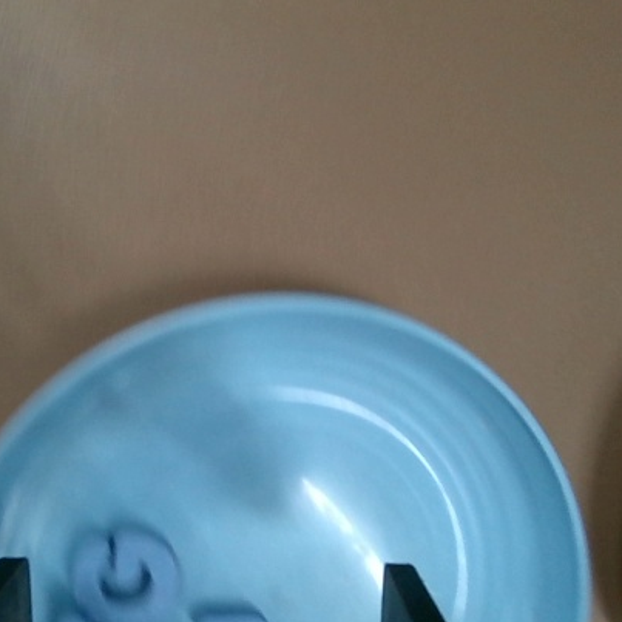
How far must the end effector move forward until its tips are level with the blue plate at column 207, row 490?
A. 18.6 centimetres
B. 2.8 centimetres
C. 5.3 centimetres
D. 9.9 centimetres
B.
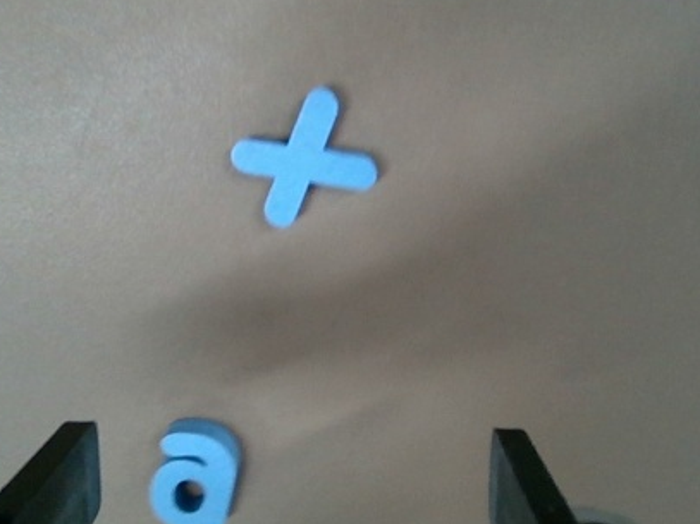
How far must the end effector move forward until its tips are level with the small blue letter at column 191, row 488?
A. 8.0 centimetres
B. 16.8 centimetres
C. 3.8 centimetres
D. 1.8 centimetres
C.
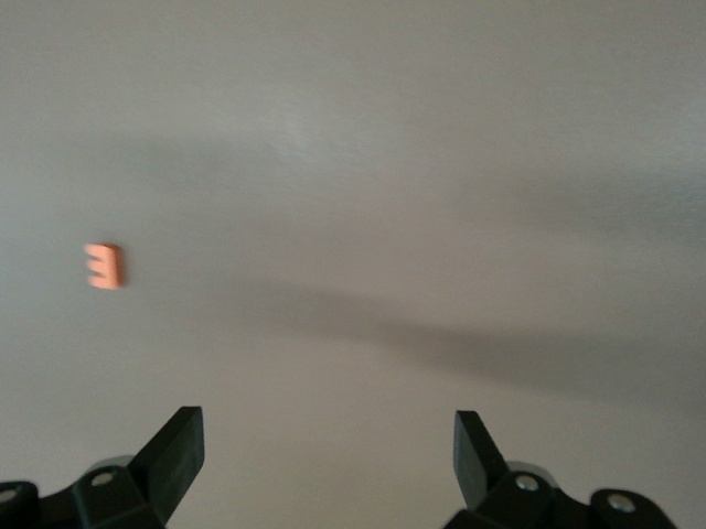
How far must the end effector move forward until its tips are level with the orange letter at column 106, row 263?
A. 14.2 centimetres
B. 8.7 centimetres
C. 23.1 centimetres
A.
